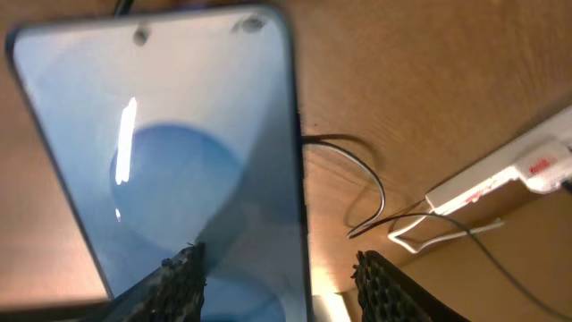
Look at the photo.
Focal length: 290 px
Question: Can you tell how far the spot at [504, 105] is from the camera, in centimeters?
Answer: Somewhere near 27.5 cm.

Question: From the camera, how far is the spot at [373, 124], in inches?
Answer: Close to 9.3 in.

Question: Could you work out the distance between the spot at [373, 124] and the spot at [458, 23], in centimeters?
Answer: 8.8 cm or so.

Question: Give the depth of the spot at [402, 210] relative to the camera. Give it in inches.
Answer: The depth is 16.5 in.

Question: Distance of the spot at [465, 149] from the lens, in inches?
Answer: Depth: 12.7 in.

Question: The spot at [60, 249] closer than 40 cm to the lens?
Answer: Yes.

